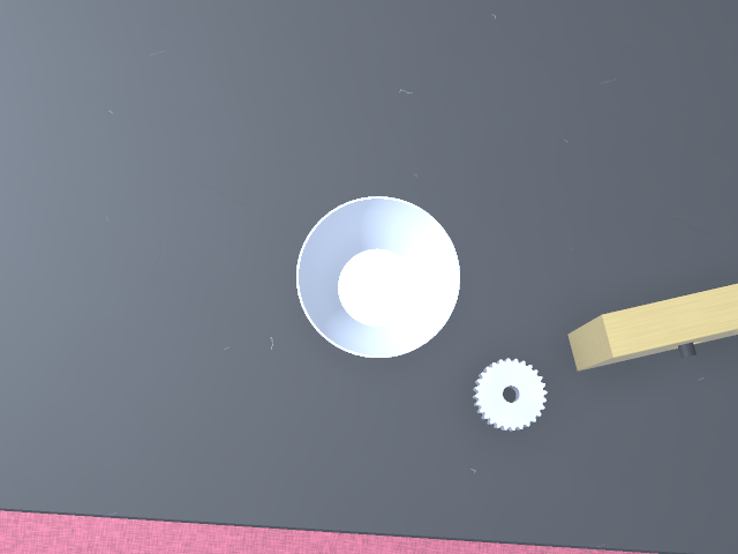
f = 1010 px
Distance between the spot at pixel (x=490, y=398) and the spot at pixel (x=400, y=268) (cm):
13.0
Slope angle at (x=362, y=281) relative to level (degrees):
0
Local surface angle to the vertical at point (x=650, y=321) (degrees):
90
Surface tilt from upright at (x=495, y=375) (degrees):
90
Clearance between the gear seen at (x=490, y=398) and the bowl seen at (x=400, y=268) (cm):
5.8
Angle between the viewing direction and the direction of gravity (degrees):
10
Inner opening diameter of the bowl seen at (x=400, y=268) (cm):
12.3
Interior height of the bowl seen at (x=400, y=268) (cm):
5.4
